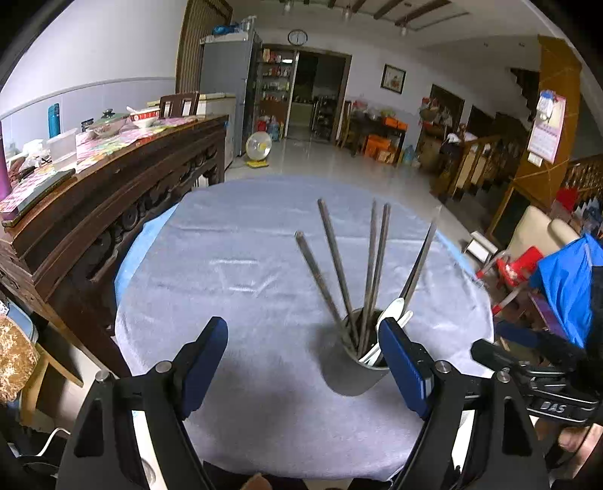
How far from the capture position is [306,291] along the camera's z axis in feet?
1.335

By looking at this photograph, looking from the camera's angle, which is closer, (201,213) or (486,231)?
(201,213)

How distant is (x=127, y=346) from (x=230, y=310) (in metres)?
0.183

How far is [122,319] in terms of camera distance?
28.7cm

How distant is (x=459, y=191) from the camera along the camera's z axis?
8.795 ft

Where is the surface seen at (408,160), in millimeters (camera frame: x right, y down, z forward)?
(2293, -2085, 4213)

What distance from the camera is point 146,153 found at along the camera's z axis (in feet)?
1.335

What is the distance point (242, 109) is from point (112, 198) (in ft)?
9.062

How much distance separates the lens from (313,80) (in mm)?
3944

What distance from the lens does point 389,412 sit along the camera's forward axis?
0.819ft

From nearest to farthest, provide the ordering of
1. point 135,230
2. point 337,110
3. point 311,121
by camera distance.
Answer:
point 135,230, point 337,110, point 311,121

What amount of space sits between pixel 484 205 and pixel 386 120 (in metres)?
2.243

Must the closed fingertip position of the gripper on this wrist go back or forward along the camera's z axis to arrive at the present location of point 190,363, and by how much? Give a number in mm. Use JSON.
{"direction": "back", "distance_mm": 59}

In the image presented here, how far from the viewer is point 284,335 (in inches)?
13.09

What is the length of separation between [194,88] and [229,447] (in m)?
3.219

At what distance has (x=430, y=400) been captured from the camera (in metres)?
0.060

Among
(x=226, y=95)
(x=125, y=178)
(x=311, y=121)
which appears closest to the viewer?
(x=125, y=178)

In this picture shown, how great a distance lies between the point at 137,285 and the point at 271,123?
427.2cm

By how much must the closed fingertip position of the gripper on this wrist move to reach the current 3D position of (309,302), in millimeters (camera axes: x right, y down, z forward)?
(16, 41, 259)

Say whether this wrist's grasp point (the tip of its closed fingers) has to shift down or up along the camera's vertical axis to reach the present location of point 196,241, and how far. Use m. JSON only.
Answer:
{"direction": "up", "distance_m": 0.071}

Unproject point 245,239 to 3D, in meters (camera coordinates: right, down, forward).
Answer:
(-0.121, -0.041, 0.497)

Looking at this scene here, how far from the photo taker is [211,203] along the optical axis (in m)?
0.603

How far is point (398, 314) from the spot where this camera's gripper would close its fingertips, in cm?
15.0

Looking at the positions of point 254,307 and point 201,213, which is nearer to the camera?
point 254,307

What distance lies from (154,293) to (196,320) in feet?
0.330

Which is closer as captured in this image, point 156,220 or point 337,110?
point 156,220

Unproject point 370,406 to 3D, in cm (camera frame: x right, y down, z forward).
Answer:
(9.5, 20.1, 25.8)
